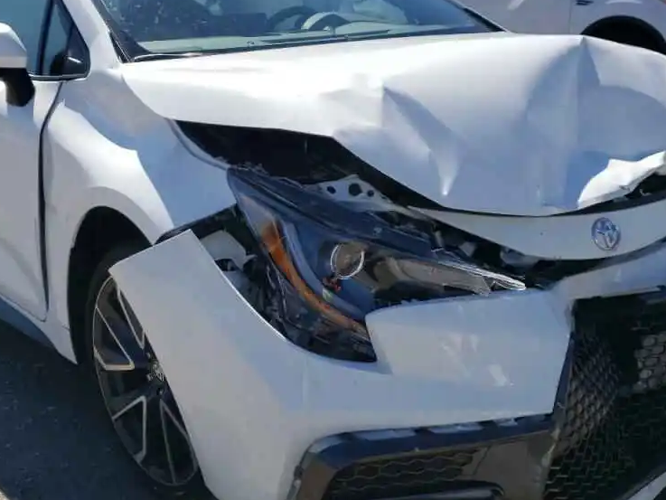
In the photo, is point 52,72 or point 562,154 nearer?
point 562,154

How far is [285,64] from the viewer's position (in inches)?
103

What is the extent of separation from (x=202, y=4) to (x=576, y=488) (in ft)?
6.32

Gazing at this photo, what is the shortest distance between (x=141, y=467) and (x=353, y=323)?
1031 millimetres

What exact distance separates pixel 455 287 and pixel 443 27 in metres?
1.64

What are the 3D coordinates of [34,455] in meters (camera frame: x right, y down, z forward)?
(-0.97, 0.66, 3.05)

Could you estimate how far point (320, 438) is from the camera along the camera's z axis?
6.59ft

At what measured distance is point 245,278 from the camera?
2.16 metres

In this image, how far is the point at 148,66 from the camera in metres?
2.69

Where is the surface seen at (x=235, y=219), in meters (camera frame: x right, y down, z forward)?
(-0.23, -0.07, 2.20)

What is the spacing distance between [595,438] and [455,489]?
0.34m

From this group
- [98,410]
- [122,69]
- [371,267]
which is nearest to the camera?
[371,267]

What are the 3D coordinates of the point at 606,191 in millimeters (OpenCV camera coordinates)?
(607, -132, 2153)

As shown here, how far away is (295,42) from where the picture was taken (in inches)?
120

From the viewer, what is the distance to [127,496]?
9.21ft

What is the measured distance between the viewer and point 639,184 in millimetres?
2251

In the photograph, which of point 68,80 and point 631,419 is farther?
point 68,80

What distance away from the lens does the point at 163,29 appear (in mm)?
2940

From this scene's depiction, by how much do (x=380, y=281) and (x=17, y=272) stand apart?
1552 mm

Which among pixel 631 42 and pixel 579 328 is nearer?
pixel 579 328

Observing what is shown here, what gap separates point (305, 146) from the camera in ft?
7.44

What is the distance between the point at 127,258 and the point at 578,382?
3.72ft

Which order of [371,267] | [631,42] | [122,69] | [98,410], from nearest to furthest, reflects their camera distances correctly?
[371,267]
[122,69]
[98,410]
[631,42]
